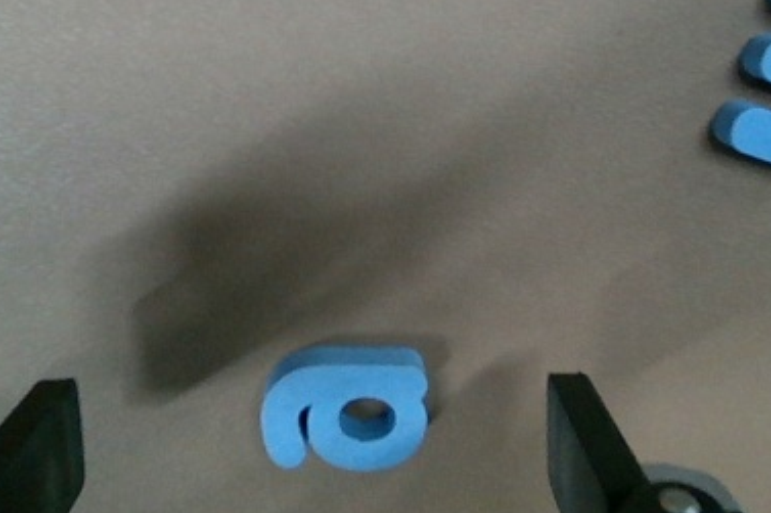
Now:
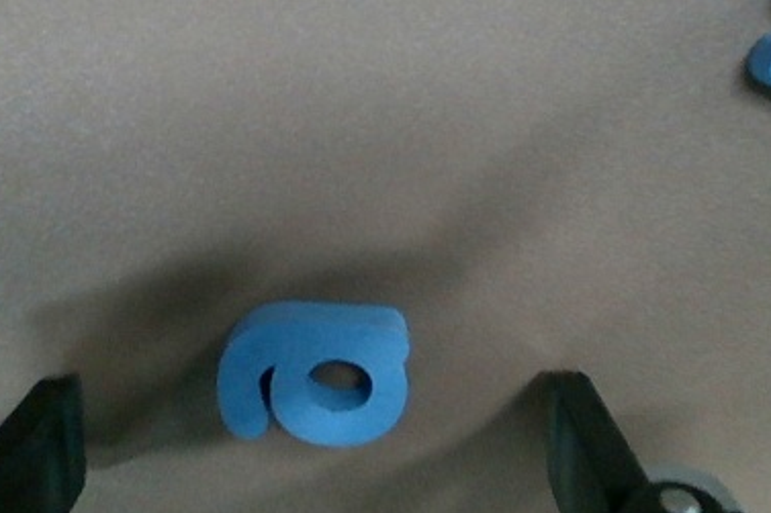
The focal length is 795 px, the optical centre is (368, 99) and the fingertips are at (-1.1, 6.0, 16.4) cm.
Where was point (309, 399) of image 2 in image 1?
[341, 431]
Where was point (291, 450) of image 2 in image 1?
[324, 473]
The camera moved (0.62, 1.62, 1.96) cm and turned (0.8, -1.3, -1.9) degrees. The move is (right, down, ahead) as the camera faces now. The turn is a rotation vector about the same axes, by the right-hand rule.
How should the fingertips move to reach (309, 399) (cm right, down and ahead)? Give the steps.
Match in image 1: (341, 431)
Lens distortion: small
Without the rotation = (341, 431) rotated by (-0.8, 1.3, 1.9) degrees = (348, 443)
Parallax in y = 443 − 399 = 44 px
Pixels from centre = 443 − 99 = 344 px
Depth = (focal length × move down − pixels from centre × move ahead) / parallax = (795 × 1.62 − 344 × 1.96) / 44 = (1287.9 − 674.24) / 44 = 613.66 / 44 = 13.9 cm
Right of the camera = (x − centre x) × depth / focal length = (309 − 368) × 13.9 / 795 = -1.0 cm
Down from the camera = (y − centre y) × depth / focal length = (399 − 99) × 13.9 / 795 = 5.2 cm
From the fingertips = (right, down, depth) − fingertips = (-1.0, 5.2, 13.9) − (-1.1, 6.0, 16.4) = (0.1, -0.8, -2.5) cm
Between the fingers? yes
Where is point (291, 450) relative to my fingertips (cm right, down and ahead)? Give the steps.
Match in image 1: (324, 473)
Lens distortion: small
Without the rotation = (324, 473) rotated by (-0.8, 1.3, 1.9) degrees = (329, 485)
Parallax in x = 329 − 291 = 38 px
Pixels from centre = 329 − 368 = -39 px
Depth = (focal length × move right − pixels from centre × move ahead) / parallax = (795 × 0.62 − (-39) × 1.96) / 38 = (492.9 − (-76.44)) / 38 = 569.34 / 38 = 15.0 cm
Right of the camera = (x − centre x) × depth / focal length = (291 − 368) × 15.0 / 795 = -1.5 cm
Down from the camera = (y − centre y) × depth / focal length = (450 − 99) × 15.0 / 795 = 6.6 cm
From the fingertips = (right, down, depth) − fingertips = (-1.5, 6.6, 15.0) − (-1.1, 6.0, 16.4) = (-0.4, 0.6, -1.4) cm
Between the fingers? yes
